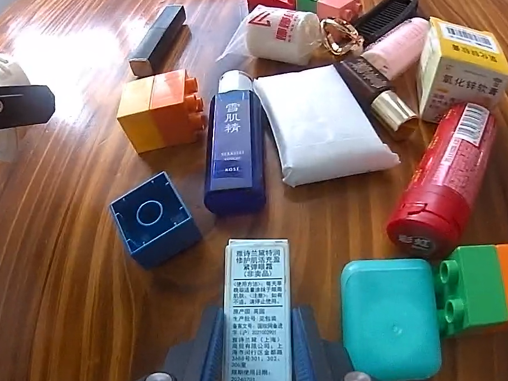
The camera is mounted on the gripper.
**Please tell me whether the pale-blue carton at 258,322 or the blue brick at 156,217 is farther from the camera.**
blue brick

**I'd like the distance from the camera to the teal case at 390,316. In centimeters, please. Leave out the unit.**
12.2

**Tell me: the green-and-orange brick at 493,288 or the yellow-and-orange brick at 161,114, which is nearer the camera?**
green-and-orange brick

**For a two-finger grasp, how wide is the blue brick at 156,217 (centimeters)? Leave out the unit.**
3.3

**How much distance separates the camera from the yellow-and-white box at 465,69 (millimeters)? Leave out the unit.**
141

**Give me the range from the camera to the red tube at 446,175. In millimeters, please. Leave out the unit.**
132

